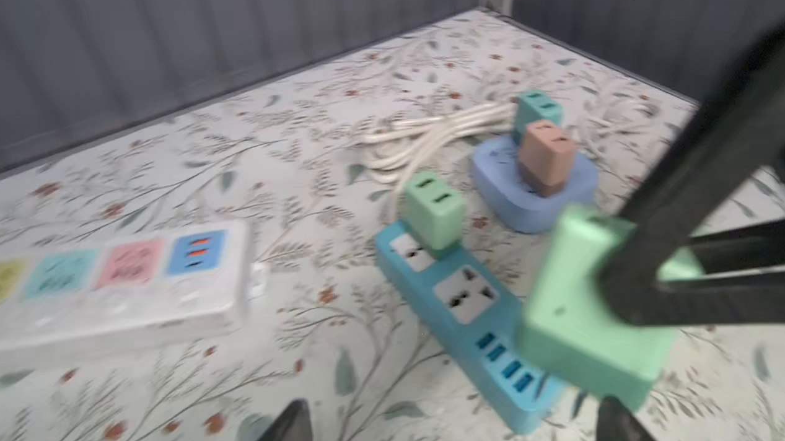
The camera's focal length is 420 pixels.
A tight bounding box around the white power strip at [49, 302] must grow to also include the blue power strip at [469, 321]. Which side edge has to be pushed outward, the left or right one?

right

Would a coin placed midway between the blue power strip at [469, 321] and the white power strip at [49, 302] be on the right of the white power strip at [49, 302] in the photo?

yes

